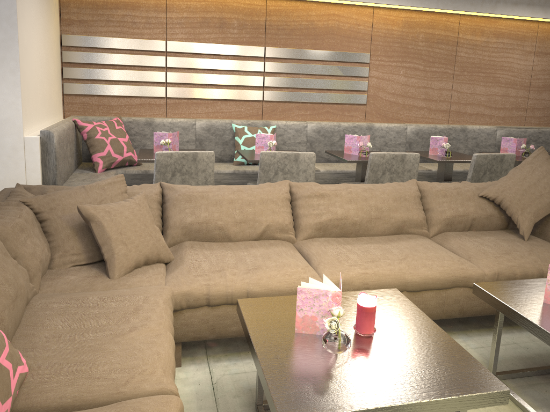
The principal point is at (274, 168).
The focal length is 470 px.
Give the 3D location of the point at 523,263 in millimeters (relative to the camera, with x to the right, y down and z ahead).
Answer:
(1234, 471, 2354)

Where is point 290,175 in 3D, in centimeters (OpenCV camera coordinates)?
(11, 5, 320)

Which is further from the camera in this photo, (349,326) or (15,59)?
(15,59)

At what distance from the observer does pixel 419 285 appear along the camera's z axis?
2.18m

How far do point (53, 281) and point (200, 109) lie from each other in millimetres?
2737

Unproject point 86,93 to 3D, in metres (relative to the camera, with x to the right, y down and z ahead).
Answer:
(-1.65, -0.66, 4.15)

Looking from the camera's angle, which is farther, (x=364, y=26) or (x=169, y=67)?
(x=364, y=26)

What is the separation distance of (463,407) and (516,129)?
4.47 m

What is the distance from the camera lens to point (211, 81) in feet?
14.4

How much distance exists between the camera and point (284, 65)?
14.8 feet

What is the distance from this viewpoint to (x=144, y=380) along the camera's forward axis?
1.32 metres

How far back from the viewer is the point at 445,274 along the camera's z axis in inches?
87.5

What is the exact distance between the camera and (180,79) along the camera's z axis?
14.2 ft

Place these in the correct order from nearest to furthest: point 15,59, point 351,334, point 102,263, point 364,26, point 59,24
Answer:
point 351,334 → point 102,263 → point 15,59 → point 59,24 → point 364,26

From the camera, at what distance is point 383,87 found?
4823 millimetres

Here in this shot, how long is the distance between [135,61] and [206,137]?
915 mm

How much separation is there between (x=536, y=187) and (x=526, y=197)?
0.08 m

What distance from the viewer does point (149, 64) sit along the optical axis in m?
4.23

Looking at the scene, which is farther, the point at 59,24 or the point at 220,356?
the point at 59,24

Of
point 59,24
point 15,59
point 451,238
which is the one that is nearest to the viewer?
point 451,238

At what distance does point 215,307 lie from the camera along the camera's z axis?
1.97m

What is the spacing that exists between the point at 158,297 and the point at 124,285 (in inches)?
7.8

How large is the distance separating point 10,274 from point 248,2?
3426 mm
